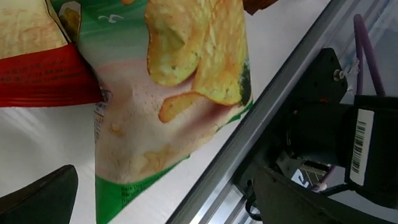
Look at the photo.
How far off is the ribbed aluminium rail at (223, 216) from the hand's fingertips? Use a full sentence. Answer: Right now, the ribbed aluminium rail at (223, 216) is 18.0 cm from the gripper tips.
